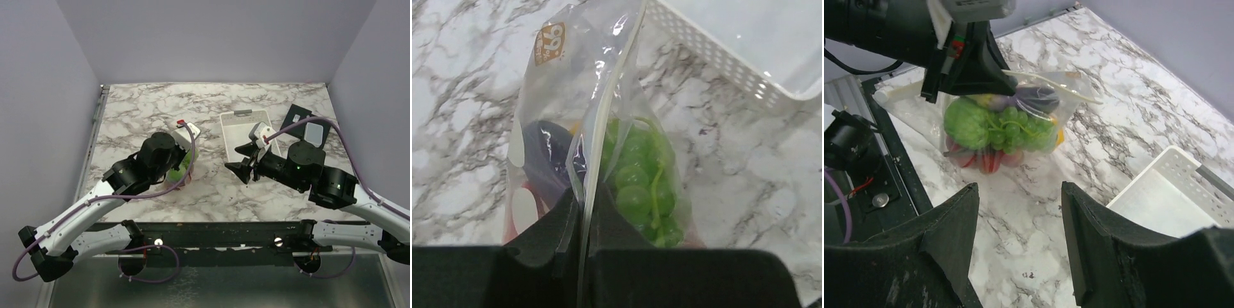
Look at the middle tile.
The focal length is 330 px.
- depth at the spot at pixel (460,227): 44.8 centimeters
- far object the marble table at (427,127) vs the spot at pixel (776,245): the marble table at (427,127)
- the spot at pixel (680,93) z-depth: 41.5 centimeters
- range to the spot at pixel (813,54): 38.7 centimeters
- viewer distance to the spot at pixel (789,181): 36.7 centimeters
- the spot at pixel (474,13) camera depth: 52.1 centimeters
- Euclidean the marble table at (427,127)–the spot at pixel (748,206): 47.3 centimeters
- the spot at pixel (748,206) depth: 37.2 centimeters
